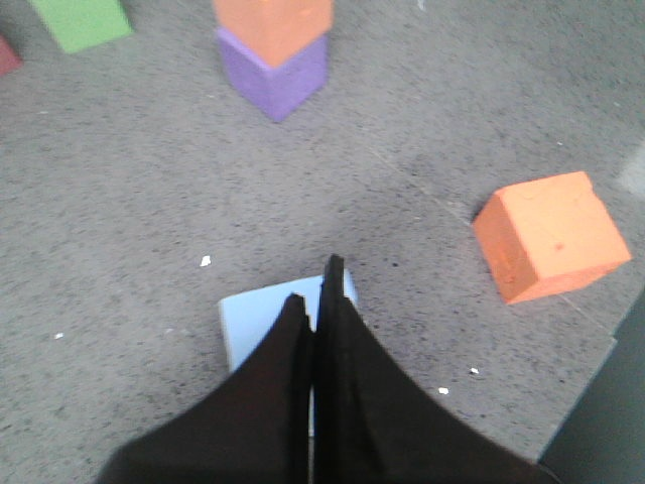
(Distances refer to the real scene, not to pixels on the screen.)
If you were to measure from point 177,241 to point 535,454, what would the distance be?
0.904 ft

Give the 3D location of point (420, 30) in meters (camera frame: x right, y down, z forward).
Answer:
(0.088, -0.171, 0.451)

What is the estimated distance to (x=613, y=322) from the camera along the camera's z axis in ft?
1.12

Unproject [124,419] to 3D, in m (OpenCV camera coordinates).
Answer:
(-0.125, 0.125, 0.312)

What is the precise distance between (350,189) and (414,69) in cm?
13.3

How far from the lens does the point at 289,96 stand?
39.0cm

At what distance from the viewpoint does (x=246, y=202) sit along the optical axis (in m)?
0.38

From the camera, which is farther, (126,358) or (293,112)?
(293,112)

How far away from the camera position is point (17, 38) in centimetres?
43.9

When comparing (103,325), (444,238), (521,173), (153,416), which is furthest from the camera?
(521,173)

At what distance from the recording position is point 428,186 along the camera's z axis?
15.13 inches

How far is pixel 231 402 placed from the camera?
72mm

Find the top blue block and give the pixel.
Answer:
(257, 323)

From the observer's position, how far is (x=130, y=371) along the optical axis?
0.32 metres

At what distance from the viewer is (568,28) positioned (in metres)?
0.45

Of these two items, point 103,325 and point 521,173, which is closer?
point 103,325

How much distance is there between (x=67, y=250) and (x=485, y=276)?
30.1cm
